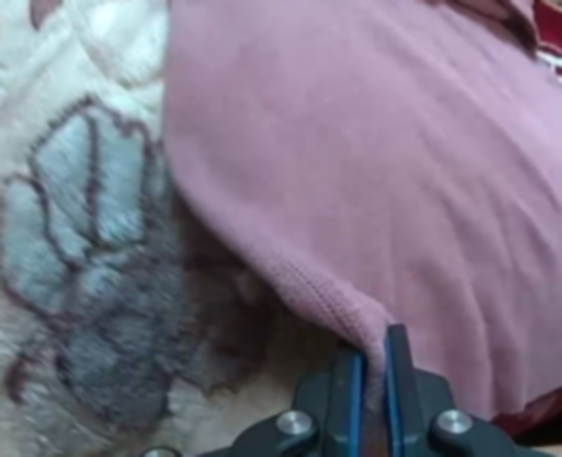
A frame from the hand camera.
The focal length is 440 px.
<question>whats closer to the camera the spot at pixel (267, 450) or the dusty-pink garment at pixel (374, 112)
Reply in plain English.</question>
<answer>In the comparison between the spot at pixel (267, 450) and the dusty-pink garment at pixel (374, 112), the closer to the camera is the spot at pixel (267, 450).</answer>
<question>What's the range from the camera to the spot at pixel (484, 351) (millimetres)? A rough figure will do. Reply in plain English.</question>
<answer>The camera sees the spot at pixel (484, 351) at a depth of 211 mm.</answer>
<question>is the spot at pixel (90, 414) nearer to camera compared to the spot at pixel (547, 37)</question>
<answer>Yes</answer>
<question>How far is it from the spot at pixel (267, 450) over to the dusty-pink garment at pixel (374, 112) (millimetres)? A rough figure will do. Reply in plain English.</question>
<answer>The segment joining the spot at pixel (267, 450) and the dusty-pink garment at pixel (374, 112) has a length of 189 mm.</answer>
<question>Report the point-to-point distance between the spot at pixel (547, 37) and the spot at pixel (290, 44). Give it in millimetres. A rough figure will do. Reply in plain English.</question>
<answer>A string stretched from the spot at pixel (547, 37) to the spot at pixel (290, 44) would measure 447 mm.</answer>
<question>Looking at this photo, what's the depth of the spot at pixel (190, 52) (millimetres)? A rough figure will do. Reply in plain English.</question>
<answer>The camera sees the spot at pixel (190, 52) at a depth of 180 mm.</answer>
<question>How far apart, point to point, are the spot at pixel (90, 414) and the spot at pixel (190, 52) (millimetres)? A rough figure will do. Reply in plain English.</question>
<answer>distance from the spot at pixel (90, 414) to the spot at pixel (190, 52) is roughly 152 mm</answer>
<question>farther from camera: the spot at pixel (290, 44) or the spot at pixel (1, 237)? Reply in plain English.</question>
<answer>When the spot at pixel (290, 44) and the spot at pixel (1, 237) are compared by camera distance, the farther is the spot at pixel (290, 44).</answer>
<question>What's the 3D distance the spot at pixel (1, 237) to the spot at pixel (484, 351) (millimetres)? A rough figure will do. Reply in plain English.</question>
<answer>Measured in 3D, the distance from the spot at pixel (1, 237) to the spot at pixel (484, 351) is 237 mm.</answer>
